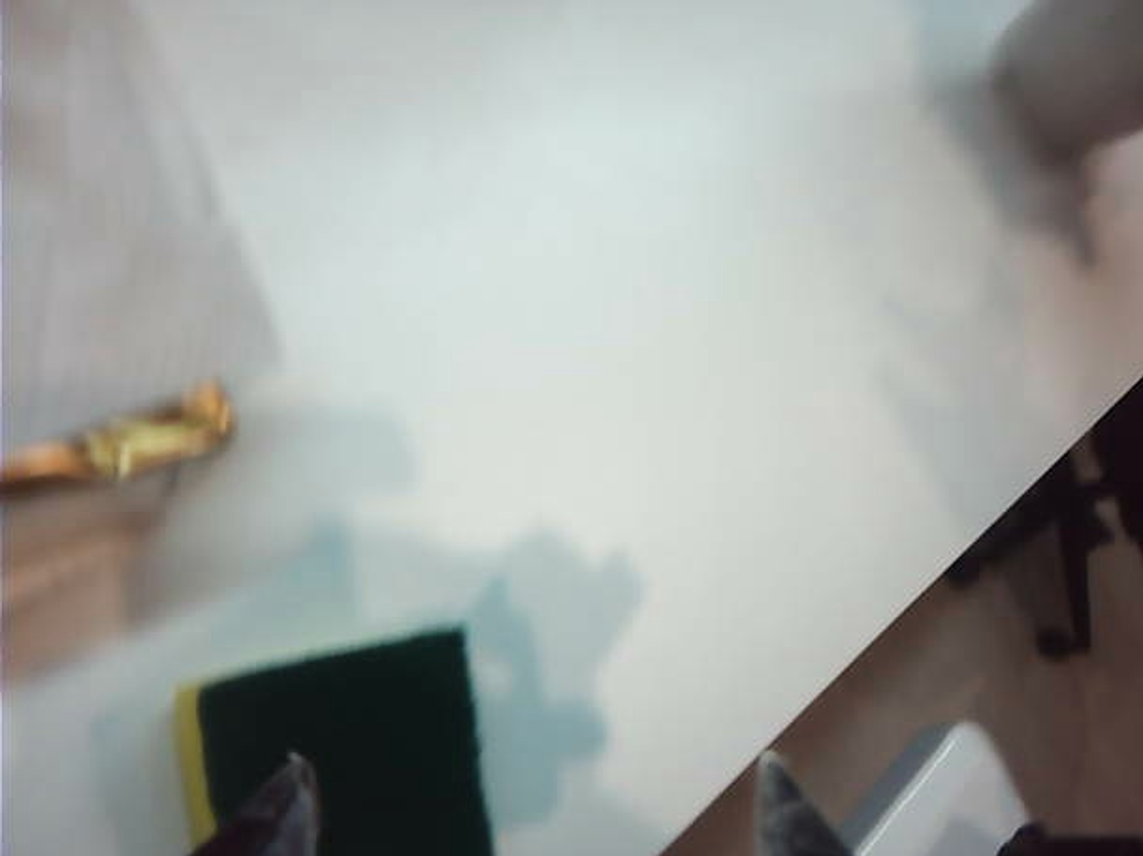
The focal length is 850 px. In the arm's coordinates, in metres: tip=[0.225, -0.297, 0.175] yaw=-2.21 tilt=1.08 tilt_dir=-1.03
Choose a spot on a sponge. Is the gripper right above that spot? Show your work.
Sponge: at (379, 715)
Where the gripper would land: (207, 828)
Error right in the picture ≈ 0.030 m
Error up in the picture ≈ 0.026 m
Picture right, in the arm's axes = (cos(yaw), sin(yaw)) = (cos(-2.21), sin(-2.21)) = (-0.597, -0.803)
Picture up, in the arm's axes = (-sin(yaw), cos(yaw)) = (0.803, -0.597)
Move = error right × picture right + error up × picture up = 0.030 × (-0.597, -0.803) + 0.026 × (0.803, -0.597) = (0.003, -0.040) m
Goal = tip + move = (0.225, -0.297) + (0.003, -0.040) = (0.228, -0.337) m
Distance to move = √(0.003² + (-0.040)²) = 0.040 m
Lined up (within 0.02 m)? 0.040 ≥ 0.02, so no
